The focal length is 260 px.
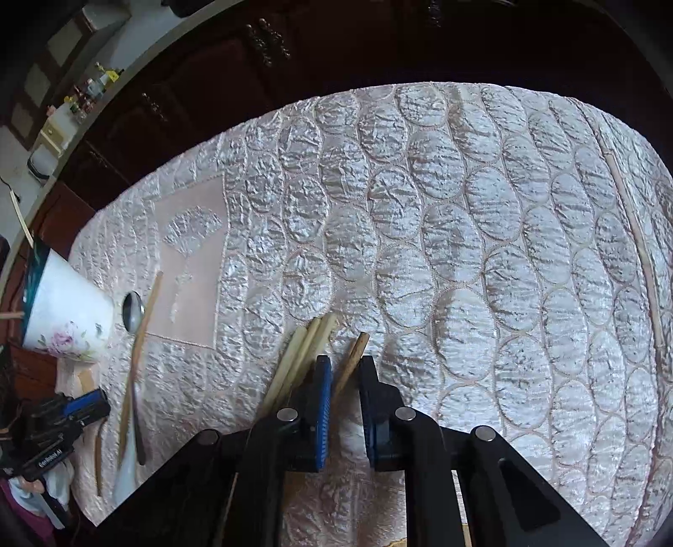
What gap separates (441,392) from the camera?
0.108 meters

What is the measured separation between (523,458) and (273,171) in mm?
198

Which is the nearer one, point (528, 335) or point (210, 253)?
point (528, 335)

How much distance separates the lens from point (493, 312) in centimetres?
11.3

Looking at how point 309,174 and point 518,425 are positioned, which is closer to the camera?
point 518,425

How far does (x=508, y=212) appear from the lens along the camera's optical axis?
0.378 ft

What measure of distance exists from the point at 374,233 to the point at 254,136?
0.119 metres

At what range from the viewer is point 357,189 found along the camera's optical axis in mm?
144

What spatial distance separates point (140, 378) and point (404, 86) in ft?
1.000

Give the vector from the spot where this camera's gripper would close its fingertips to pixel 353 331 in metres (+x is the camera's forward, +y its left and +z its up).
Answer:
(0.003, -0.007, 0.020)

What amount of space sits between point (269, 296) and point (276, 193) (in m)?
0.069

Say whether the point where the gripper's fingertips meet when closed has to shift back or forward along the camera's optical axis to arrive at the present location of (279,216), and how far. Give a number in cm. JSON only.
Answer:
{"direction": "forward", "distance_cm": 3.2}

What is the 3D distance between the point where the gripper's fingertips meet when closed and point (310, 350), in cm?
1.9

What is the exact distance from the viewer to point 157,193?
0.195 metres

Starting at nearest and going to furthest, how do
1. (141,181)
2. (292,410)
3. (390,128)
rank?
(292,410) < (390,128) < (141,181)

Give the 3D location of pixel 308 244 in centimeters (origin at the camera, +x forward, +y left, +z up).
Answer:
(15.4, 1.8, 3.3)

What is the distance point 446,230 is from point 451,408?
90 mm

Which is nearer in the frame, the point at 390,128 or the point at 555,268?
the point at 555,268

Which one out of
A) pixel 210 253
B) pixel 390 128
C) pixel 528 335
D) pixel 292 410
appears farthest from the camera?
pixel 210 253

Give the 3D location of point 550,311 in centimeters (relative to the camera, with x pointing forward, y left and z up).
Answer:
(10.0, -10.8, -0.6)

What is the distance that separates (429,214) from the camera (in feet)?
0.433

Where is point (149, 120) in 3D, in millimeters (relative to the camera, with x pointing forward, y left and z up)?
(537, 638, 600)

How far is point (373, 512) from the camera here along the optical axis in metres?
0.092

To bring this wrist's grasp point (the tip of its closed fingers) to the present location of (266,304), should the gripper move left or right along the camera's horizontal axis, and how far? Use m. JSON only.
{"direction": "left", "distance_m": 0.045}

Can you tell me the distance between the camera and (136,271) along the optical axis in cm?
21.7

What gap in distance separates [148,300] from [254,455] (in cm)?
21.0

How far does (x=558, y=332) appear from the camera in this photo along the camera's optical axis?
0.313 feet
